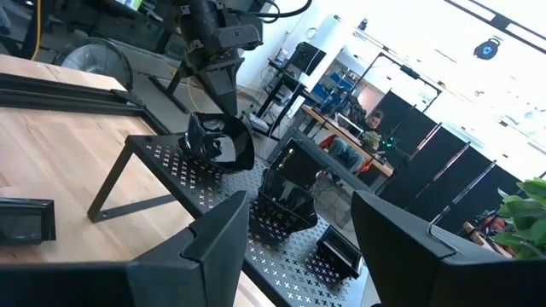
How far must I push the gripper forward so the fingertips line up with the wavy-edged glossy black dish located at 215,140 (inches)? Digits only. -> 10.0
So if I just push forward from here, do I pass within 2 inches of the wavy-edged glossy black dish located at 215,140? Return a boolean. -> False
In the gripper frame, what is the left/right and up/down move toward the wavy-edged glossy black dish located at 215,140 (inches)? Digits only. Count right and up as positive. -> -3.7, -2.3
